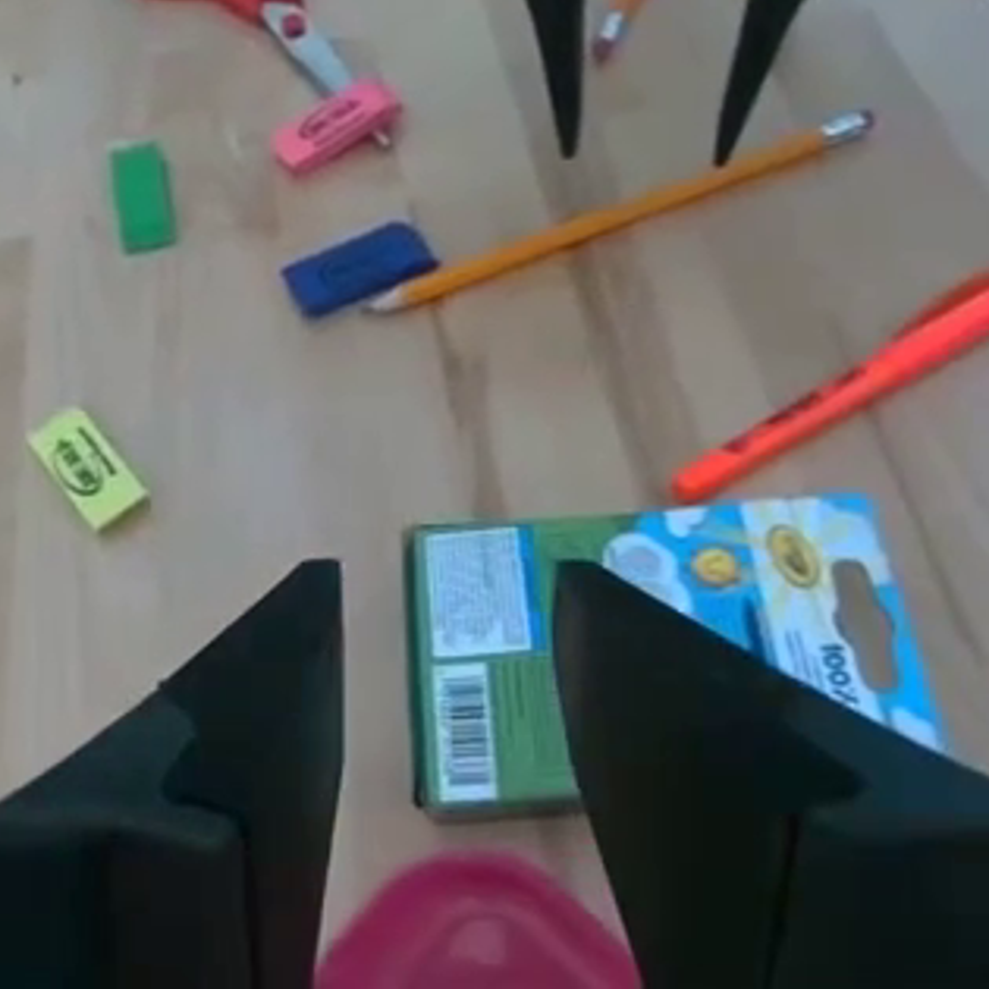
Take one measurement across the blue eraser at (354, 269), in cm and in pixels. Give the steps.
Actual span ≈ 4.8 cm
Endpoints: (292, 297), (422, 241)
Span in the image = √((422 - 292)² + (297 - 241)²) = 142 px
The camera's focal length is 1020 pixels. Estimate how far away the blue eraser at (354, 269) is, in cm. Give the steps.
Depth = focal length × actual span / span in the image = 1020 × 4.8 / 142 = 34.5 cm
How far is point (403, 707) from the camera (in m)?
0.27
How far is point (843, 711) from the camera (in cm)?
7.1
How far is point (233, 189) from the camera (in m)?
0.38
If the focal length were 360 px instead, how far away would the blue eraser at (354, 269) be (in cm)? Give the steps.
Depth = focal length × actual span / span in the image = 360 × 4.8 / 142 = 12.2 cm
